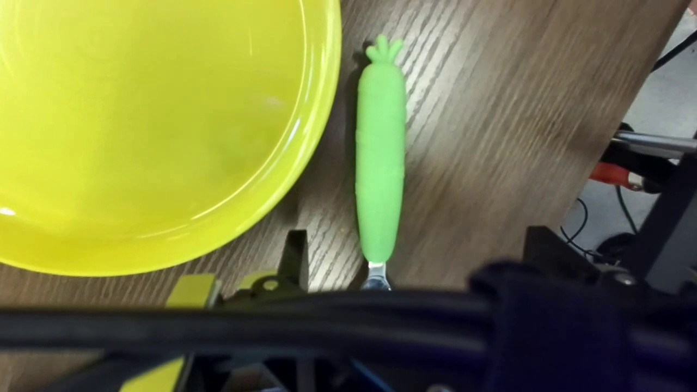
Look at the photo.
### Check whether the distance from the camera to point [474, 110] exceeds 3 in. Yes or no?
Yes.

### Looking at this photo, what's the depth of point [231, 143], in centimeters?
18 cm.

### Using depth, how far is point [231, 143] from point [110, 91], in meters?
0.05 m.

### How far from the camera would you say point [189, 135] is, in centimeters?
17 cm.

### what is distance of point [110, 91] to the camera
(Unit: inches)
7 in.

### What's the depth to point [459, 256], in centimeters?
21 cm.

